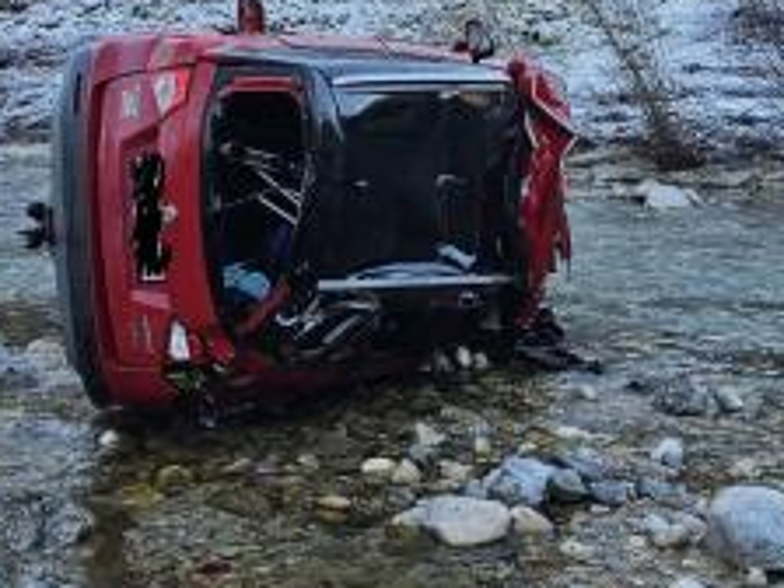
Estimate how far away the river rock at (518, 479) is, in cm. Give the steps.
Endpoints: (482, 481), (550, 481)
Physical size ≈ 24.7 cm
Apparent size = 550 - 482 = 68 px
Focal length ≈ 1470 px
Distance from the camera = focal length * physical size / apparent size = 1470 * 24.7 / 68 = 534.0 cm
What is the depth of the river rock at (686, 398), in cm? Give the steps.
Endpoints: (653, 399), (717, 399)
Physical size ≈ 29.0 cm
Apparent size = 717 - 653 = 64 px
Distance from the camera = focal length * physical size / apparent size = 1470 * 29.0 / 64 = 666.1 cm
